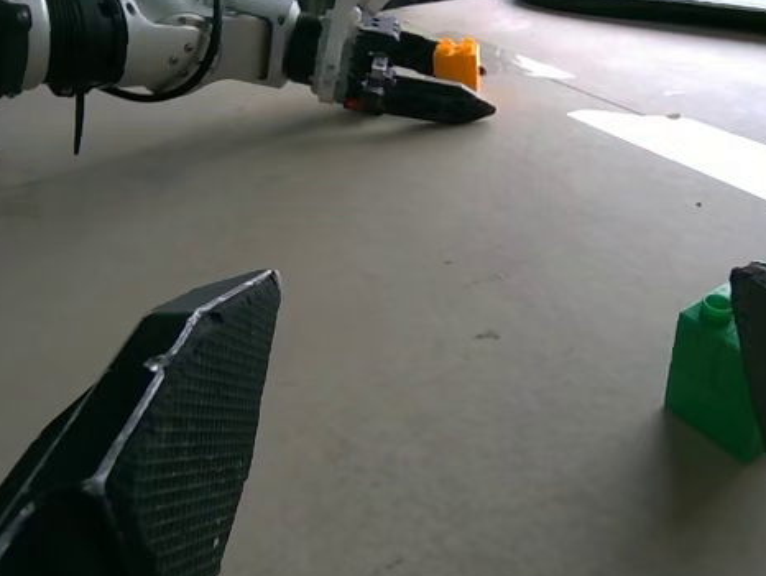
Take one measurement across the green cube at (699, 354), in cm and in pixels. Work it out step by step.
Actual size ≈ 4.3 cm
Opposite edges: (689, 306), (718, 444)
Size in the image = √((718 - 689)² + (444 - 306)²) = 141 px
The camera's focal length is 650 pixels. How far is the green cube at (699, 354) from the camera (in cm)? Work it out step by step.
Distance = focal length · actual size / size in the image = 650 · 4.3 / 141 = 19.8 cm
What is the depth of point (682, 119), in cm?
43.6
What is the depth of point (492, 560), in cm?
17.0
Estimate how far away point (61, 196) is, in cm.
38.2
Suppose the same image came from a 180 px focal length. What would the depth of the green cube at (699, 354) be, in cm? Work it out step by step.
Distance = focal length · actual size / size in the image = 180 · 4.3 / 141 = 5.5 cm
